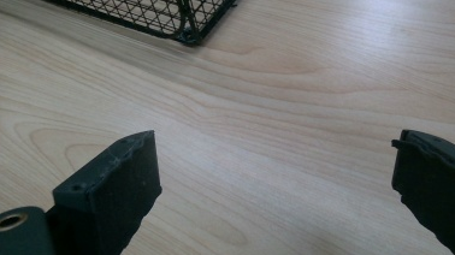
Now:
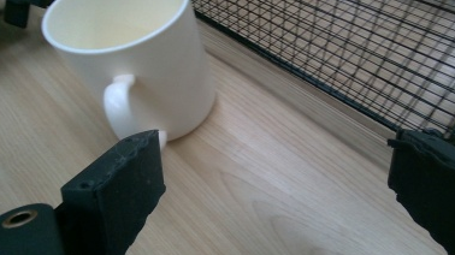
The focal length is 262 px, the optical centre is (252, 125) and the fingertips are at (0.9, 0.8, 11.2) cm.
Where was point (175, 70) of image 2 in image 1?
out of view
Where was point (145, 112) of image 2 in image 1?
out of view
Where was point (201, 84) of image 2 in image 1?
out of view
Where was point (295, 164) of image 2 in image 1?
[63, 84]
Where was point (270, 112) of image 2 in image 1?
[46, 47]
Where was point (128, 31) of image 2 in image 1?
out of view
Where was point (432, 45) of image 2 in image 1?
out of view
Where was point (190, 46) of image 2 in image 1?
out of view
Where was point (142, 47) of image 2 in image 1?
out of view
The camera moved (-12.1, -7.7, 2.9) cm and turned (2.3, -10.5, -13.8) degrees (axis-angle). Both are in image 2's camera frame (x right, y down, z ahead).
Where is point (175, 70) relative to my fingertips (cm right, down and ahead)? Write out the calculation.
Match in image 1: out of view, so can't triangulate
Depth ≈ 15.2 cm
Right of the camera = (x − centre x) × depth ÷ focal length = (175 − 252) × 15.2 ÷ 262 = -4.5 cm
Down from the camera = (y − centre y) × depth ÷ focal length = (70 − 125) × 15.2 ÷ 262 = -3.2 cm
From the fingertips = (right, down, depth) − fingertips = (-4.5, -3.2, 15.2) − (0.9, 0.8, 11.2) = (-5.4, -4.0, 4.0) cm
Between the fingers? no
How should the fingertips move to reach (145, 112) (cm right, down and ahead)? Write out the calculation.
Match in image 1: out of view, so can't triangulate
Depth ≈ 15.9 cm
Right of the camera = (x − centre x) × depth ÷ focal length = (145 − 252) × 15.9 ÷ 262 = -6.5 cm
Down from the camera = (y − centre y) × depth ÷ focal length = (112 − 125) × 15.9 ÷ 262 = -0.8 cm
From the fingertips = (right, down, depth) − fingertips = (-6.5, -0.8, 15.9) − (0.9, 0.8, 11.2) = (-7.4, -1.6, 4.7) cm
Between the fingers? no
